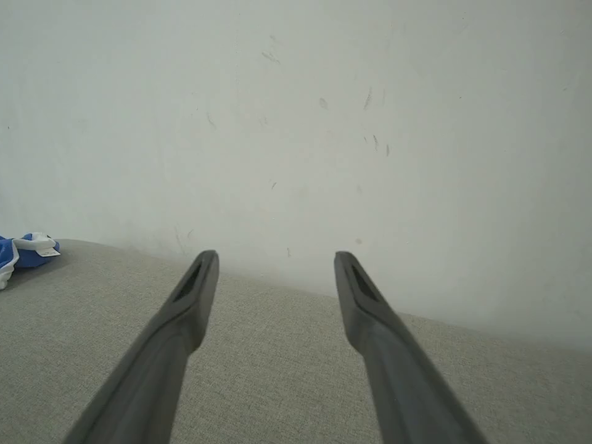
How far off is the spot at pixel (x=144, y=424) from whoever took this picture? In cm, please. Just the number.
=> 5.9
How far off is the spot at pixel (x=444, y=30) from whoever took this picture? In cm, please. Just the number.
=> 36.1
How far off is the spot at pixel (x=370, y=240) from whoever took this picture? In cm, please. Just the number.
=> 49.0
